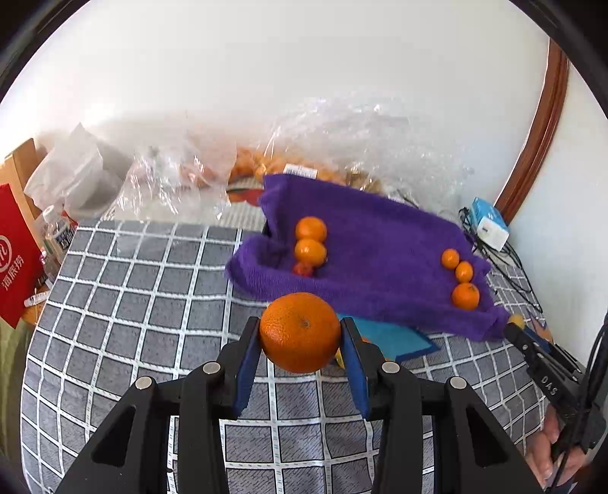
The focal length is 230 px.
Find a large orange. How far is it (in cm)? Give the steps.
Location: (298, 326)
Opposite edges: (259, 332), (340, 332)
Apparent span = 340 - 259 = 81 px
Real span ≈ 3.8 cm
Distance = focal length × real span / apparent span = 230 × 3.8 / 81 = 10.8 cm
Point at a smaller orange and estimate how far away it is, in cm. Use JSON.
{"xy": [450, 258], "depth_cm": 30.5}
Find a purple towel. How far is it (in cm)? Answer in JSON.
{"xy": [383, 269], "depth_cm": 28.7}
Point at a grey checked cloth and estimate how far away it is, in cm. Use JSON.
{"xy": [142, 299], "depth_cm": 20.2}
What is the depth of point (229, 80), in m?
0.325
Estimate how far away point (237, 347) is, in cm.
8.8
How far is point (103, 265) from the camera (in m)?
0.209
